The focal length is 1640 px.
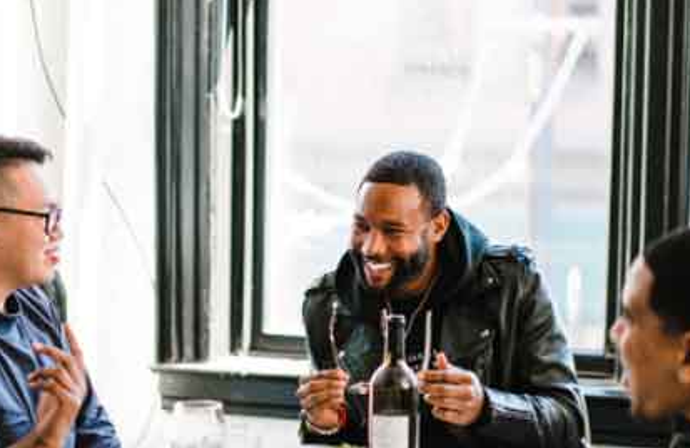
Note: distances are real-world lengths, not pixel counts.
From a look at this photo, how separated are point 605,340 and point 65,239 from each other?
143cm

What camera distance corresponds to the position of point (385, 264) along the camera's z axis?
3.28 meters

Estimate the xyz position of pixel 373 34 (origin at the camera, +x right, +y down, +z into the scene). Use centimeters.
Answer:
(8, -51, 440)

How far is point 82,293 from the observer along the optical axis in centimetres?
433

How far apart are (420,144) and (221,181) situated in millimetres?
553

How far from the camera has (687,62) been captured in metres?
4.01

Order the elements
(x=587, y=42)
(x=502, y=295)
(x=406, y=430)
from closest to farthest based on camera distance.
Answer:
(x=406, y=430)
(x=502, y=295)
(x=587, y=42)

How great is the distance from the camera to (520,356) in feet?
10.8

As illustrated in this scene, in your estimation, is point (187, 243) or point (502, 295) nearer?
point (502, 295)

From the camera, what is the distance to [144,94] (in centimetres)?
444

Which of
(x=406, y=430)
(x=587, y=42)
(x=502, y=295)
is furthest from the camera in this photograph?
(x=587, y=42)

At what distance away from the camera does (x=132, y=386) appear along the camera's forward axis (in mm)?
4452

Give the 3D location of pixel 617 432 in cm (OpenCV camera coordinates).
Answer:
(67, 51, 399)

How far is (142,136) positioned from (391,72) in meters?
0.70

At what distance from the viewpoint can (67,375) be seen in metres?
2.46

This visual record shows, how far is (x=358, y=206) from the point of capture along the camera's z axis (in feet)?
11.0

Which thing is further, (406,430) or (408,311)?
(408,311)

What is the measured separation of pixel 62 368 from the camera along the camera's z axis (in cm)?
245

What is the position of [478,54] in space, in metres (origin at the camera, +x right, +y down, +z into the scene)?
(0.35, -0.44, 4.30)

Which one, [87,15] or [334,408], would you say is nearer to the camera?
[334,408]

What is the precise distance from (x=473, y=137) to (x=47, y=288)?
1.35 meters

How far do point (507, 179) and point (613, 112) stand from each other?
1.12ft

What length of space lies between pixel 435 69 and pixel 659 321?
261 centimetres
